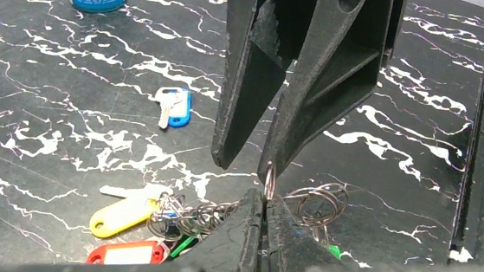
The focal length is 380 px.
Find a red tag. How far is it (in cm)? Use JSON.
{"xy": [145, 251], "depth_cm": 24.8}
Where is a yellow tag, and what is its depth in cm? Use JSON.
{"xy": [117, 216], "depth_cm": 26.6}
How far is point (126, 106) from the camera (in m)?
0.337
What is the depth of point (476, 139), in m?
0.370
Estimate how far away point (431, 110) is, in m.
0.389
